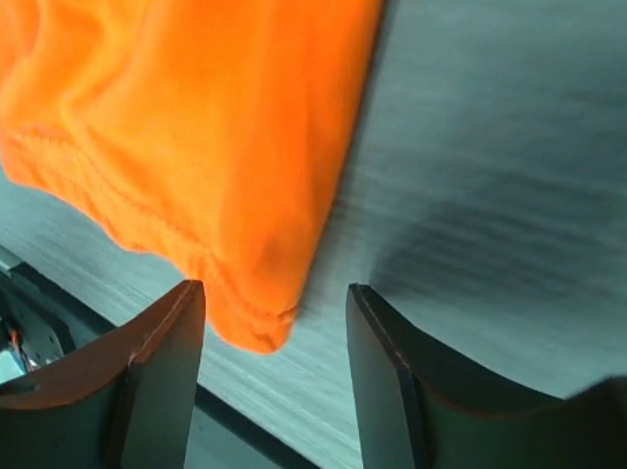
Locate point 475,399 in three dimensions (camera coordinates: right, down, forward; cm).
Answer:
(2.1, 2.2, 7.2)

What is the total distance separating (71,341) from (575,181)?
322 millimetres

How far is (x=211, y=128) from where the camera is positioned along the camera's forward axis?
0.147 metres

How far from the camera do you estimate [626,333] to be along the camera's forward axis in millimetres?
115

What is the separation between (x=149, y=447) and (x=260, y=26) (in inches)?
3.56

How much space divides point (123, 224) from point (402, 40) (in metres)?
0.123

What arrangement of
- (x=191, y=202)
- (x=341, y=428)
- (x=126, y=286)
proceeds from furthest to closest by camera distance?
1. (x=126, y=286)
2. (x=341, y=428)
3. (x=191, y=202)

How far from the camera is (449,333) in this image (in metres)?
0.145

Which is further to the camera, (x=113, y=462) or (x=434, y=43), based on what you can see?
(x=434, y=43)

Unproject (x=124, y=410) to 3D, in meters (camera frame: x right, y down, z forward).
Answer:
(-0.027, 0.025, 0.076)

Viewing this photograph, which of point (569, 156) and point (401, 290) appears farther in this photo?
point (401, 290)

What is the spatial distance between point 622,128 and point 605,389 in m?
0.074

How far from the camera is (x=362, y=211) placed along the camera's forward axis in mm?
144

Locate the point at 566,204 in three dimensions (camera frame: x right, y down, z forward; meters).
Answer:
(0.050, -0.006, 0.110)

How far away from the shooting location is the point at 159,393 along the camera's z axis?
0.315 ft

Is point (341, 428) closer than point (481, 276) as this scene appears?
No

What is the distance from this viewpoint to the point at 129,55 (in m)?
0.151

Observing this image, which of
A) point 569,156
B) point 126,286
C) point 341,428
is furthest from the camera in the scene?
point 126,286

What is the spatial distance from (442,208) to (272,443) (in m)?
0.159

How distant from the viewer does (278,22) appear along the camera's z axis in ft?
0.388

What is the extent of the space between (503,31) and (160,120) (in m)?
0.095

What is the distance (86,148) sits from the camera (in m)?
0.176

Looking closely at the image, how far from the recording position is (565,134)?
4.08 inches
